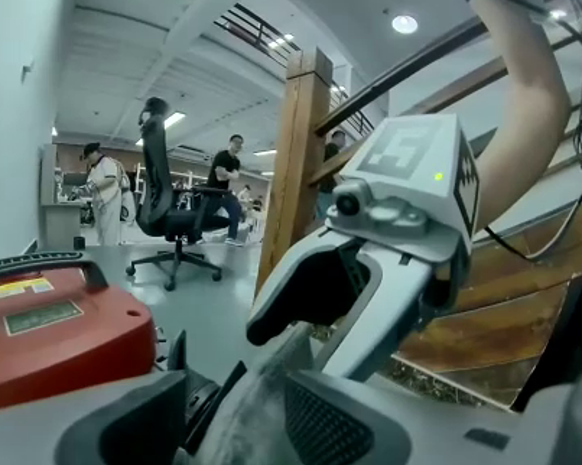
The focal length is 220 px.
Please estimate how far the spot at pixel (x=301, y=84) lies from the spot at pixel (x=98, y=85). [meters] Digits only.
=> 3.991
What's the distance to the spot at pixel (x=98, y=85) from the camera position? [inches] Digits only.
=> 98.5
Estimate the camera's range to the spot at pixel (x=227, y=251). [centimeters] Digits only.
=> 244.5
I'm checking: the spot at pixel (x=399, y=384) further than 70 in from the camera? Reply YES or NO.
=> NO.
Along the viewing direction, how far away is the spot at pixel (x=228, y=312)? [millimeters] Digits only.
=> 1015
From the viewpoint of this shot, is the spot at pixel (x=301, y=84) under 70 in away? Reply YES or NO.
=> YES.
